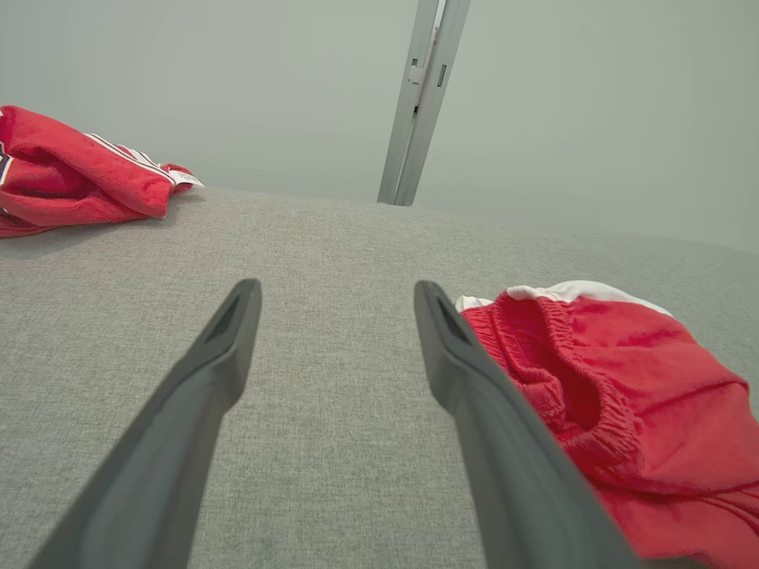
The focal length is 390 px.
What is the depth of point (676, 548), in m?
0.148
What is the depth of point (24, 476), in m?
0.168
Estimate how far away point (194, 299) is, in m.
0.267
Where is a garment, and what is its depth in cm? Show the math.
Location: (43, 176)
Edge pixels: (7, 106), (24, 234)
Span in the image = sqrt((24 - 7)**2 + (234 - 106)**2) = 129 px
Real span ~ 10.1 cm
Distance = focal length * real span / span in the image = 390 * 10.1 / 129 = 30.5 cm
